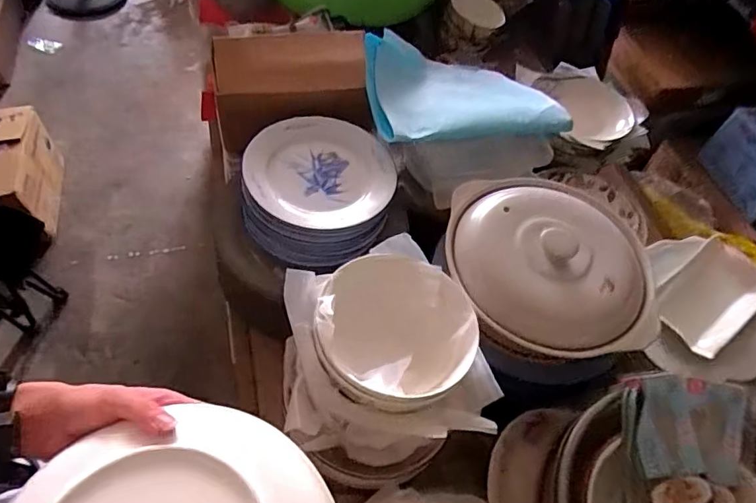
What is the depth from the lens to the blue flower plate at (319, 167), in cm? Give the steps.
Edges: (241, 173), (396, 173)
True size across the line of sight ~ 20.3 cm
Size in pixels = 396 - 241 = 155 px
Focal length ~ 500 px
Distance from the camera = focal length * true size / size in pixels = 500 * 20.3 / 155 = 65.5 cm
